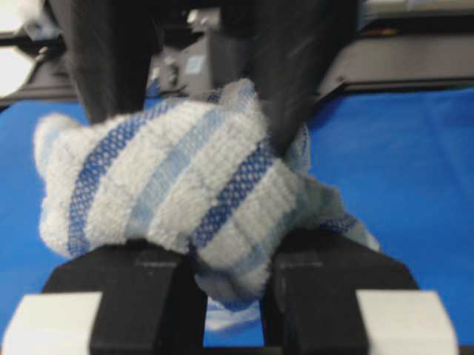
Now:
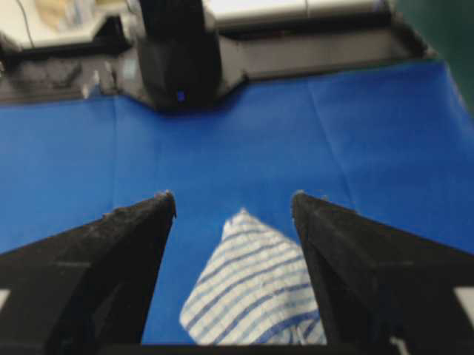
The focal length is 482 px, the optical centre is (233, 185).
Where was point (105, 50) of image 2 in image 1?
[169, 42]
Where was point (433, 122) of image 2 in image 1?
out of view
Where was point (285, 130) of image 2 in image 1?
[395, 158]
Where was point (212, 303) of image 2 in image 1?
out of view
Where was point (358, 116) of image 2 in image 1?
out of view
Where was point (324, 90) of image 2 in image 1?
[445, 107]
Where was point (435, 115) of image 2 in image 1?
out of view
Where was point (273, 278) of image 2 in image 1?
out of view
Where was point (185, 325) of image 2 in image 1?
out of view
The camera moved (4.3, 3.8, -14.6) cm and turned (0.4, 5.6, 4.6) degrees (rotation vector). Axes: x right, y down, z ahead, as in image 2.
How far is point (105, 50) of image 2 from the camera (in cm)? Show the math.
Same point in image 1: (169, 42)
Lens distortion: small
Without the rotation = (169, 42) rotated by (-0.4, -5.6, -4.6) degrees = (109, 51)
Disparity in x = 109 - 105 = 4 px, too small to triangulate
Depth ≈ 81.5 cm
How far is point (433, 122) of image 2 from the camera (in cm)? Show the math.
Same point in image 1: out of view, so can't triangulate
Depth ≈ 63.3 cm
